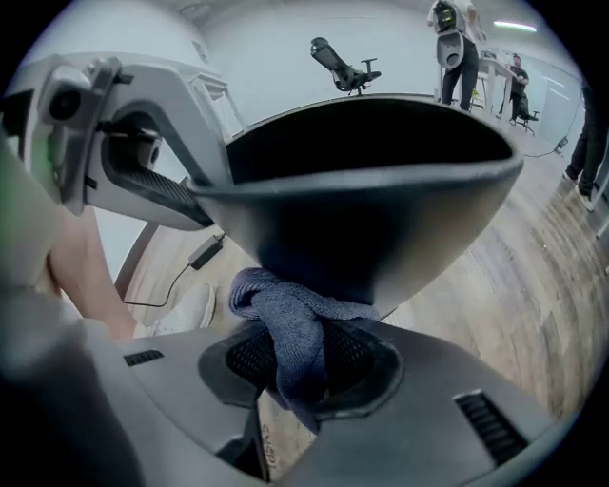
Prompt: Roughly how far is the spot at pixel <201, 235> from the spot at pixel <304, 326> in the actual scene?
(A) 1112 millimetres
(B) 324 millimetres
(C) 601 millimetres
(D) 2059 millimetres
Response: (C)

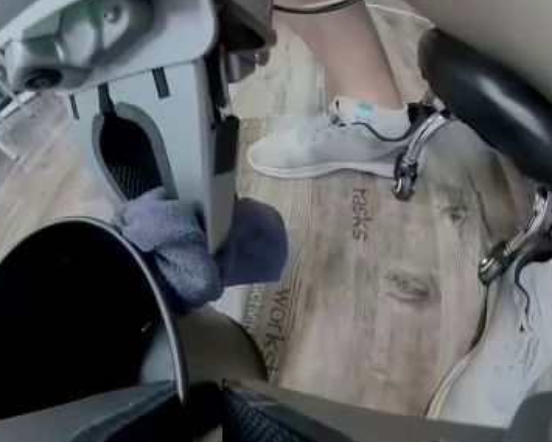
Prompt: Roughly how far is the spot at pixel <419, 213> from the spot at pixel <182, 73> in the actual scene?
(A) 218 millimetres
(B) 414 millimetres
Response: (B)

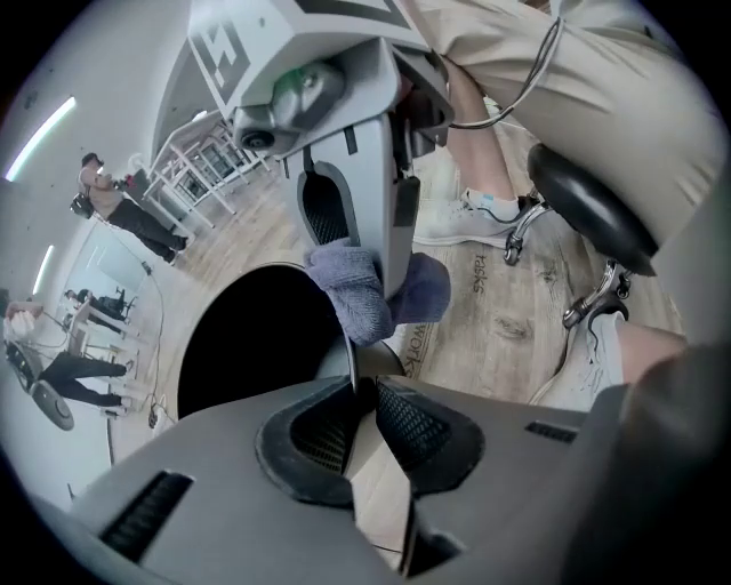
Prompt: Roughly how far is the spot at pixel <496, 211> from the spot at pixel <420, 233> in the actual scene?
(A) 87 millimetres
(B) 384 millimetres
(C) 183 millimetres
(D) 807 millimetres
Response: (C)

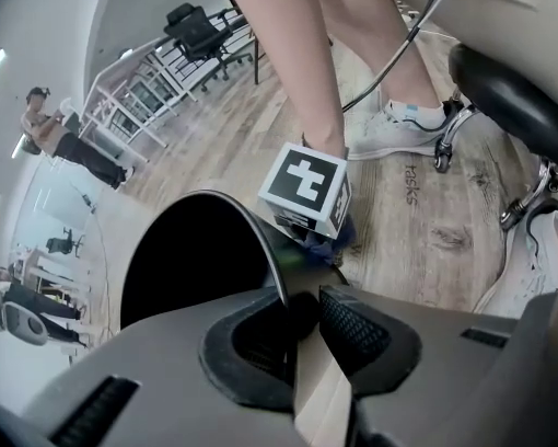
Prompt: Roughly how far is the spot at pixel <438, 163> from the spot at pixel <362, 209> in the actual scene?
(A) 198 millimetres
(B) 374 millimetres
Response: (A)

